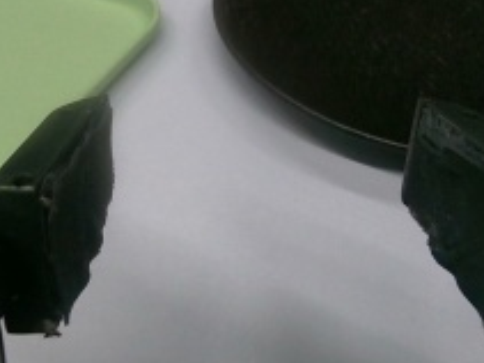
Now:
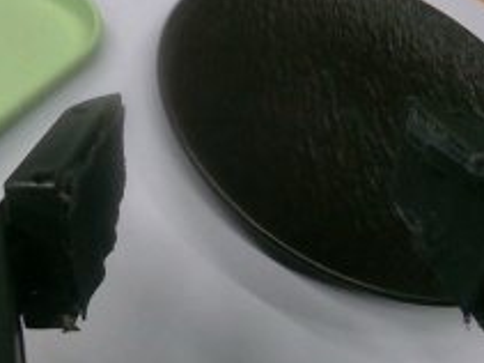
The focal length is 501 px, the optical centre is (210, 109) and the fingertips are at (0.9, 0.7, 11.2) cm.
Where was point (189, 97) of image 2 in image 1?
[250, 44]
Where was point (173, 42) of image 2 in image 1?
[225, 6]
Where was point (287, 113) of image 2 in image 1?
[338, 45]
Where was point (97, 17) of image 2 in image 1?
[155, 4]
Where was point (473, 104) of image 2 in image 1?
out of view
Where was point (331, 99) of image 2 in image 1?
[376, 29]
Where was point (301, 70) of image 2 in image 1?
[342, 11]
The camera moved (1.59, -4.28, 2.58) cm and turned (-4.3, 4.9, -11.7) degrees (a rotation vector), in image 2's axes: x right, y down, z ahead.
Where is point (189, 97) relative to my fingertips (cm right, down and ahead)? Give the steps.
In image 1: (250, 44)
Lens distortion: small
Corrected for the turn = (250, 44) rotated by (4.3, -4.9, 11.7) degrees = (224, 11)
Parallax in y = 11 - 97 = -86 px
Pixels from centre = 11 - 109 = -98 px
Depth = (focal length · move down - pixels from centre · move ahead) / parallax = (501 · (-4.28) - (-98) · 2.58) / (-86) = (-2144.28 - (-252.84)) / (-86) = -1891.44 / (-86) = 22.0 cm
Right of the camera = (x - centre x) · depth / focal length = (189 - 210) · 22.0 / 501 = -0.9 cm
Down from the camera = (y - centre y) · depth / focal length = (97 - 109) · 22.0 / 501 = -0.5 cm
Offset = (right, down, depth) - fingertips = (-0.9, -0.5, 22.0) - (0.9, 0.7, 11.2) = (-1.8, -1.2, 10.8) cm
Between the fingers? no
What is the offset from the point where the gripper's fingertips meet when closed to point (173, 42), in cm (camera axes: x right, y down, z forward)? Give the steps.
In image 1: (225, 6)
Lens distortion: small
Corrected for the turn = (225, 6) rotated by (4.3, -4.9, 11.7) degrees = (207, -33)
Parallax in y = -33 - 42 = -75 px
Pixels from centre = -33 - 109 = -142 px
Depth = (focal length · move down - pixels from centre · move ahead) / parallax = (501 · (-4.28) - (-142) · 2.58) / (-75) = (-2144.28 - (-366.36)) / (-75) = -1777.92 / (-75) = 23.7 cm
Right of the camera = (x - centre x) · depth / focal length = (173 - 210) · 23.7 / 501 = -1.8 cm
Down from the camera = (y - centre y) · depth / focal length = (42 - 109) · 23.7 / 501 = -3.2 cm
Offset = (right, down, depth) - fingertips = (-1.8, -3.2, 23.7) - (0.9, 0.7, 11.2) = (-2.7, -3.9, 12.5) cm
Between the fingers? no
